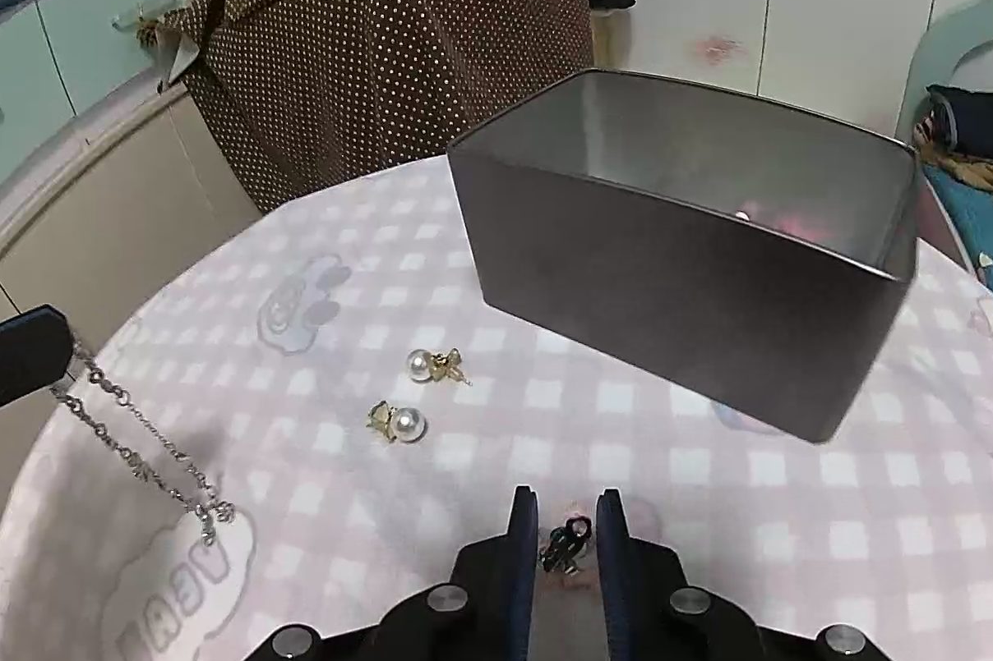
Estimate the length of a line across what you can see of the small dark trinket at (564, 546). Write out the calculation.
Real span ≈ 1.7 cm
Edges: (554, 572), (579, 514)
Span in the image = √((579 - 554)² + (572 - 514)²) = 63 px
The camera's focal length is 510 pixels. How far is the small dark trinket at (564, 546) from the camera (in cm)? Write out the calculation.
Depth = focal length · real span / span in the image = 510 · 1.7 / 63 = 13.8 cm
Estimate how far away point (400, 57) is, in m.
0.468
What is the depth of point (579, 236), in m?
0.143
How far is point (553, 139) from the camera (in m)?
0.193
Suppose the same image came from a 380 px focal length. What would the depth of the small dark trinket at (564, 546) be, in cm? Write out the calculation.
Depth = focal length · real span / span in the image = 380 · 1.7 / 63 = 10.3 cm
